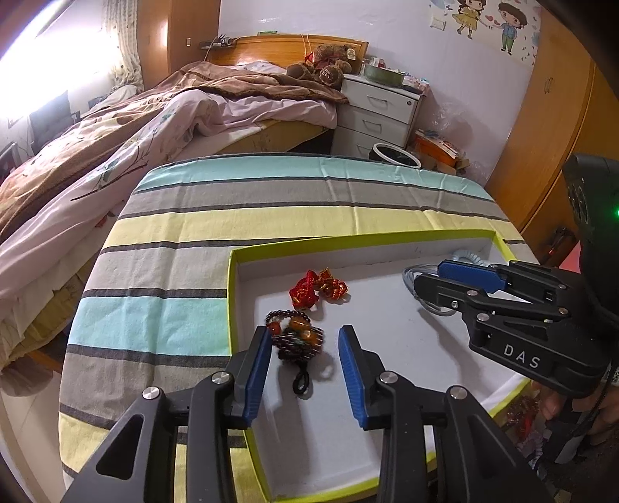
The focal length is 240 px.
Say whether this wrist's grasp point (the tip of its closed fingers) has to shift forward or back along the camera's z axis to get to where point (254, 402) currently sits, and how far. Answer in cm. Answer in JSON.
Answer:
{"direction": "back", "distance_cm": 5.6}

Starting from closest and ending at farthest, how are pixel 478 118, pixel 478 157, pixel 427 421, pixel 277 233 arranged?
1. pixel 427 421
2. pixel 277 233
3. pixel 478 118
4. pixel 478 157

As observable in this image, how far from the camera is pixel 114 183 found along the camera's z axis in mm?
350

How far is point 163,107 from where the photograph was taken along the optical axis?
0.62 metres

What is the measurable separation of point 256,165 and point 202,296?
0.19m

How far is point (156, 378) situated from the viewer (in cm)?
11.7

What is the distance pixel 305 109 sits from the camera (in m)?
0.82

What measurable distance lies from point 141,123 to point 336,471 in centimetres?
95.6

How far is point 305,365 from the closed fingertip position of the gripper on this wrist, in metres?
0.02

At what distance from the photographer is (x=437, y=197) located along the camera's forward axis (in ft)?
0.95

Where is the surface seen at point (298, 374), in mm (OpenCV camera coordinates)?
(-5, 62, 133)

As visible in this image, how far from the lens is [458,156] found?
44.24 inches

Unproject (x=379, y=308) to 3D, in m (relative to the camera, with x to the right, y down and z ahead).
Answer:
(0.054, 0.028, 0.169)

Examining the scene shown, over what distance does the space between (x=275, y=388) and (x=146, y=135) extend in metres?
0.59

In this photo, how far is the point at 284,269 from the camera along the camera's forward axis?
0.566 ft

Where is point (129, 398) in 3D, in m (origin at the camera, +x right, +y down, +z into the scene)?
(-0.111, 0.080, 0.102)

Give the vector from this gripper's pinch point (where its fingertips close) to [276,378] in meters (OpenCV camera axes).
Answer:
(-0.018, 0.030, 0.001)

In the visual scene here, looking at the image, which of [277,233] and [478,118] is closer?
[277,233]

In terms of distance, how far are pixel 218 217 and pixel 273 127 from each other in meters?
0.73

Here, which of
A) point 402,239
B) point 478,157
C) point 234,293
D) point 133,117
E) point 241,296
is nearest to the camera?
point 234,293

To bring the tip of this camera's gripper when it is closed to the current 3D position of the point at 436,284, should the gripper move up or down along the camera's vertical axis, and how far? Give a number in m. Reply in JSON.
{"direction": "up", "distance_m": 0.026}

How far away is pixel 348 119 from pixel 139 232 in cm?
120.3

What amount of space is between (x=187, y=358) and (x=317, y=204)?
0.19m

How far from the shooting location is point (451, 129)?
1.11 m

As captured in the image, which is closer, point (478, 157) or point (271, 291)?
point (271, 291)

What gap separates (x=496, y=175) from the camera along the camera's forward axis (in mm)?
1058

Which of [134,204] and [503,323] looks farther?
[134,204]
